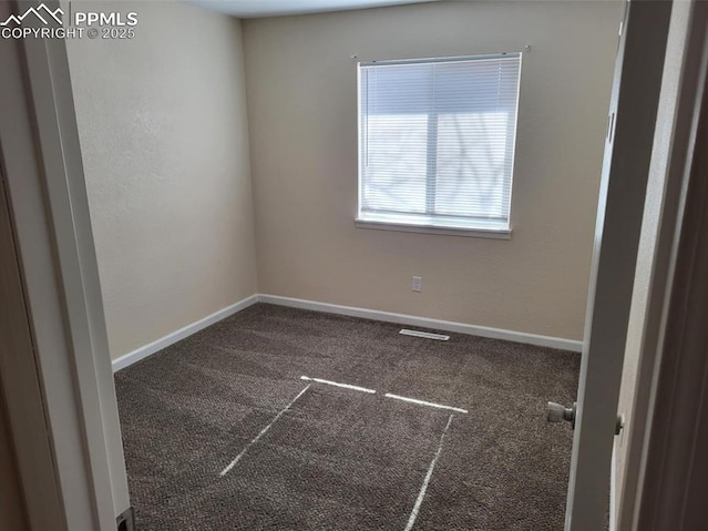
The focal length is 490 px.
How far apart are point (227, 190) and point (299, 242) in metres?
0.76

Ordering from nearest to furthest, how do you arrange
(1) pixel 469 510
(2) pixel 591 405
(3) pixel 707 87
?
(3) pixel 707 87 < (2) pixel 591 405 < (1) pixel 469 510

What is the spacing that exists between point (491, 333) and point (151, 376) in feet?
8.12

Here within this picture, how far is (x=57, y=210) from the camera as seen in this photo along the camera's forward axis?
0.65m

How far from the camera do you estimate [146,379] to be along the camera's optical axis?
3126 mm

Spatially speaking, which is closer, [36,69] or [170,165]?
[36,69]

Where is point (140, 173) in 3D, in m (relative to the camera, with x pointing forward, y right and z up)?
(3.28, -1.45, 0.62)

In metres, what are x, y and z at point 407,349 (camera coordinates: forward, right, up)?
(3.56, 0.39, -0.62)

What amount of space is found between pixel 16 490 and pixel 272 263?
3.80 meters

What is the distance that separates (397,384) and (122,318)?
1.88 metres

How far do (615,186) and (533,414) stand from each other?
240 centimetres

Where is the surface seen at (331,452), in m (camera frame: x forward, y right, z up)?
(2.37, -0.11, -0.91)

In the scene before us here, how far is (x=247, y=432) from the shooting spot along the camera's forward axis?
2544 millimetres

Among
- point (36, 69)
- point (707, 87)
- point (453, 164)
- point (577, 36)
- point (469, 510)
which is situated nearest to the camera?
point (707, 87)

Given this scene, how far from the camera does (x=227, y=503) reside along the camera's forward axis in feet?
6.69

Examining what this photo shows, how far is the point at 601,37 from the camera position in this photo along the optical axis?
119 inches

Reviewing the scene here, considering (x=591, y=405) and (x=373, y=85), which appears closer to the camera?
(x=591, y=405)

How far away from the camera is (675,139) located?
21.4 inches

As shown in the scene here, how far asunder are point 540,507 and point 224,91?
3585mm

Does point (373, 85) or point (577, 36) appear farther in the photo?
point (373, 85)

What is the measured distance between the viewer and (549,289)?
3.53 meters

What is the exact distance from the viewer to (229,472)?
2232mm

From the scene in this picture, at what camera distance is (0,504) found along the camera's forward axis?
2.32 ft
